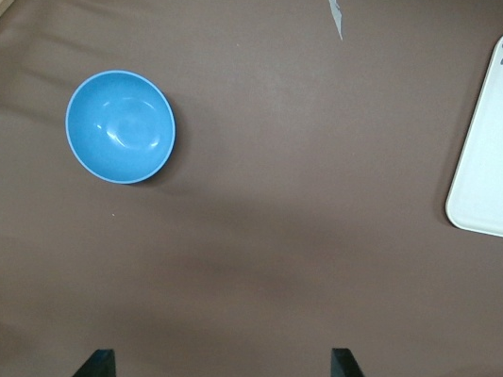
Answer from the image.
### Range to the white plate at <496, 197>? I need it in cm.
49.6 cm

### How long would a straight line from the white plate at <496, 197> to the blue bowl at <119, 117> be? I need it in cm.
51.9 cm

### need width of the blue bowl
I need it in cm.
13.1 cm

